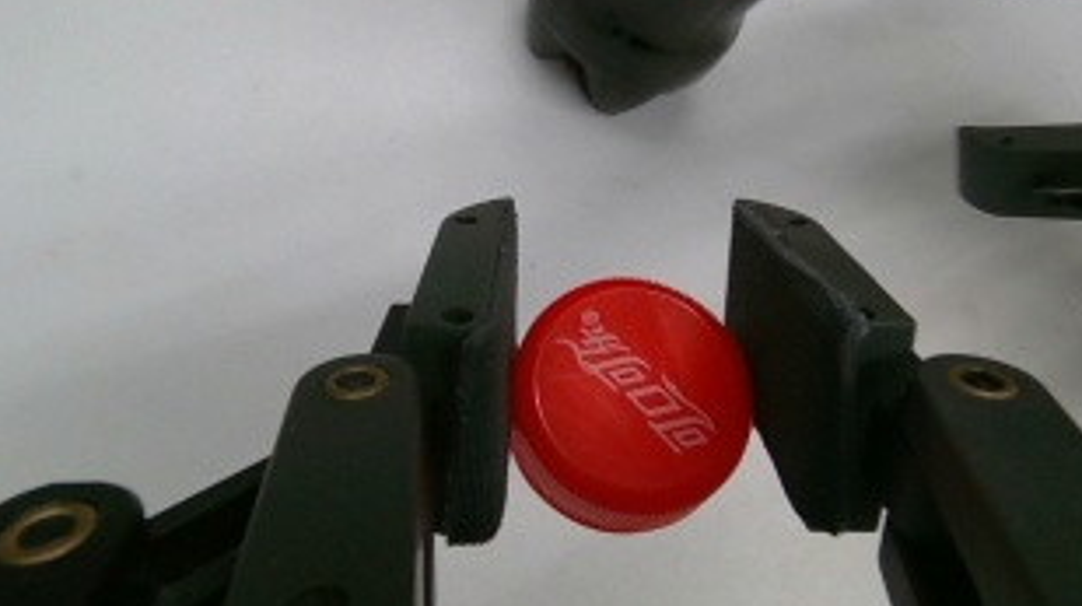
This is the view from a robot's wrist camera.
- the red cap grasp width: 28mm
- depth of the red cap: 90mm
